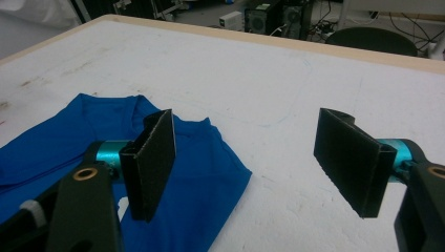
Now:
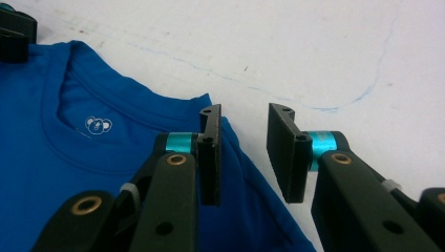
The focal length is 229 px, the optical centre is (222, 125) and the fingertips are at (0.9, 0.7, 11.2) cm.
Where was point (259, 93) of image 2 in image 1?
[234, 120]
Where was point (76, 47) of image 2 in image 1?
[139, 98]
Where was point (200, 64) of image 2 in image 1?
[204, 107]
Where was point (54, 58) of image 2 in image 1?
[128, 103]
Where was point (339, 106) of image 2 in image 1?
[271, 123]
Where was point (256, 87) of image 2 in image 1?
[232, 117]
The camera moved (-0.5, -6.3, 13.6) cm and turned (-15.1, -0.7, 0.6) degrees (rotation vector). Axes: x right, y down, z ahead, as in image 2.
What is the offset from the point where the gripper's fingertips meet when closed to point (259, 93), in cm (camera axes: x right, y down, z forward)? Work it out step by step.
Match in image 1: (234, 120)
Lens distortion: small
Corrected for the turn = (234, 120) rotated by (15.1, 0.7, -0.6) degrees = (237, 58)
Shift in y = 58 - 93 = -35 px
Pixels from centre = 58 - 125 = -67 px
Depth = (focal length * move down - pixels from centre * move ahead) / shift = (229 * (-6.3) - (-67) * 13.6) / (-35) = (-1442.7 - (-911.2)) / (-35) = -531.5 / (-35) = 15.2 cm
Right of the camera = (x - centre x) * depth / focal length = (259 - 222) * 15.2 / 229 = 2.5 cm
Down from the camera = (y - centre y) * depth / focal length = (93 - 125) * 15.2 / 229 = -2.1 cm
From the fingertips = (right, down, depth) - fingertips = (2.5, -2.1, 15.2) - (0.9, 0.7, 11.2) = (1.6, -2.8, 4.0) cm
Would closing now pinch that exact spot? no
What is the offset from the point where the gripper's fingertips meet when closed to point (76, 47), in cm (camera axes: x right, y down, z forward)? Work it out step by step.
Match in image 1: (139, 98)
Lens distortion: small
Corrected for the turn = (139, 98) rotated by (15.1, 0.7, -0.6) degrees = (136, 35)
Shift in x = 136 - 76 = 60 px
Pixels from centre = 136 - 222 = -86 px
Depth = (focal length * move right - pixels from centre * move ahead) / shift = (229 * (-0.5) - (-86) * 13.6) / 60 = (-114.5 - (-1169.6)) / 60 = 1055.1 / 60 = 17.6 cm
Right of the camera = (x - centre x) * depth / focal length = (76 - 222) * 17.6 / 229 = -11.2 cm
Down from the camera = (y - centre y) * depth / focal length = (47 - 125) * 17.6 / 229 = -6.0 cm
From the fingertips = (right, down, depth) - fingertips = (-11.2, -6.0, 17.6) - (0.9, 0.7, 11.2) = (-12.1, -6.7, 6.4) cm
Would closing now pinch that exact spot? no
